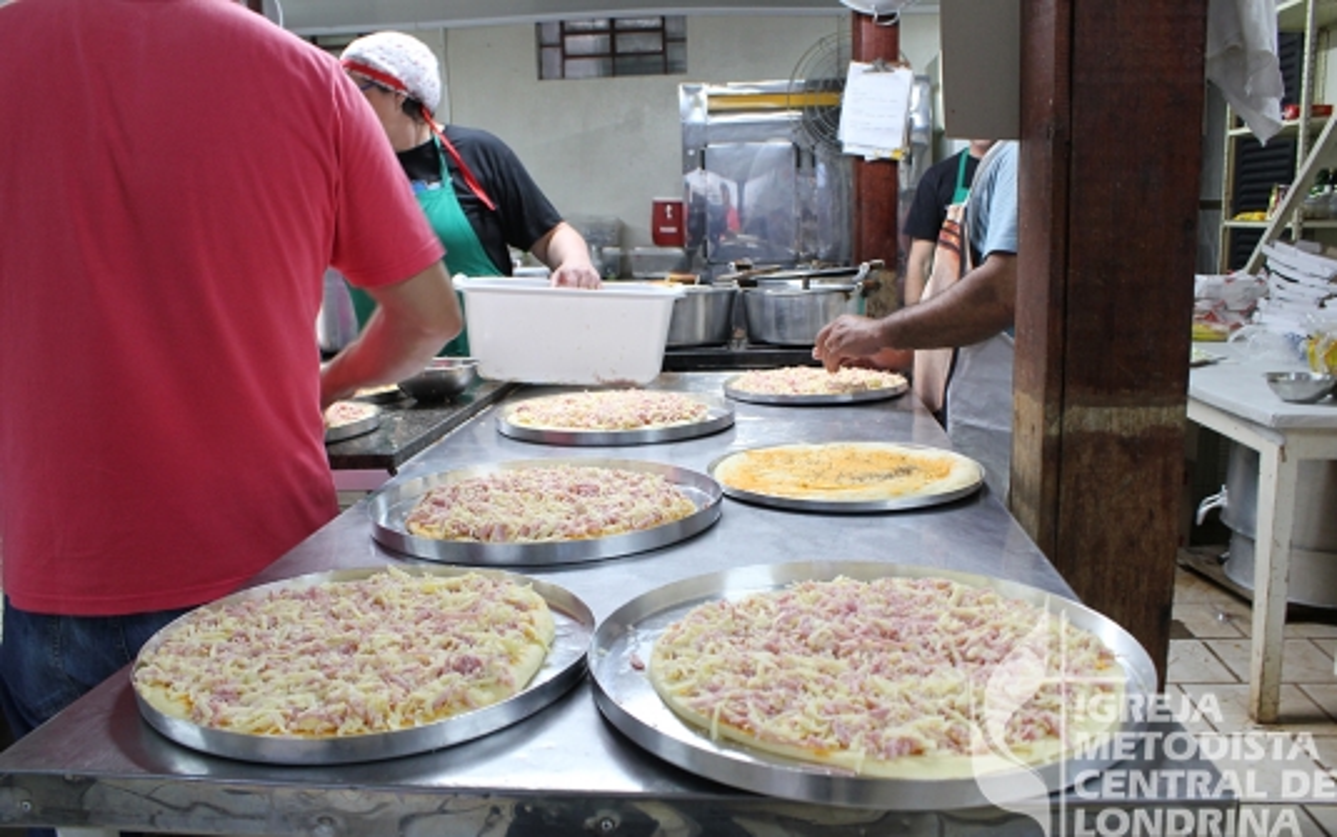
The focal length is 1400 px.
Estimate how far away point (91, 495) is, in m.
2.091
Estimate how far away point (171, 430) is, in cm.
211.4
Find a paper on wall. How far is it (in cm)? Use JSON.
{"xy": [875, 111], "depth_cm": 406.4}
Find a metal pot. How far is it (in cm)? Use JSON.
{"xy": [795, 311], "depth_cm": 371.3}
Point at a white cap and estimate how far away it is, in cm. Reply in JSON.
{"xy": [396, 66], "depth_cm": 320.4}
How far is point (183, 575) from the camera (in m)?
2.129
